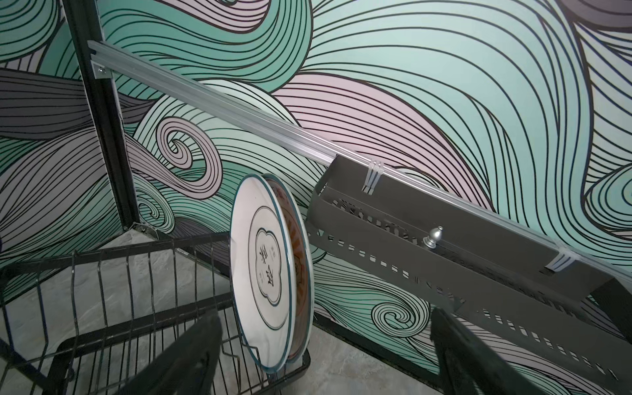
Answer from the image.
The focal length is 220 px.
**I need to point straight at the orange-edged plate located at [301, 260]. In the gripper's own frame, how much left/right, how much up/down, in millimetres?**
left: 19mm and down: 45mm

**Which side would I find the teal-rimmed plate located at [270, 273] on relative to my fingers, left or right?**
left

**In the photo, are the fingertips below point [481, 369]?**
no

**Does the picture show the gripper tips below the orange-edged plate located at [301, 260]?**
yes

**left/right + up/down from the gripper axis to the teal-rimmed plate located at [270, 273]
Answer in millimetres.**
left: 62mm and down: 104mm

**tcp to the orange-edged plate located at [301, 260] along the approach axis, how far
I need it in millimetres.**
approximately 85mm

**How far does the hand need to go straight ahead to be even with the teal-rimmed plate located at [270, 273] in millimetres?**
approximately 130mm

